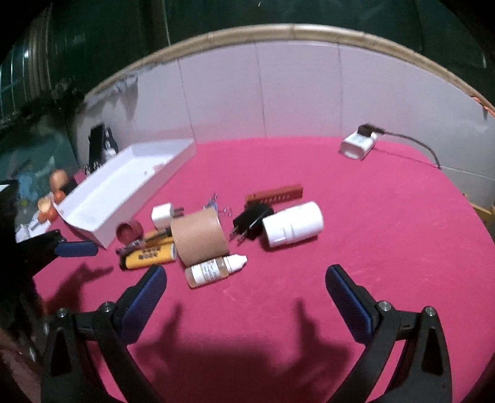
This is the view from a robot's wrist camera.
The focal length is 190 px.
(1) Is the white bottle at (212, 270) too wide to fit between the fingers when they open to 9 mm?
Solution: Yes.
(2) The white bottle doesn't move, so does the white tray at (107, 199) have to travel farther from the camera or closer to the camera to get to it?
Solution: Closer.
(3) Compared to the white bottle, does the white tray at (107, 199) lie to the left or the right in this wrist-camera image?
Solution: Left.
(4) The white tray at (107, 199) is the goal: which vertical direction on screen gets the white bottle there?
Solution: Up.
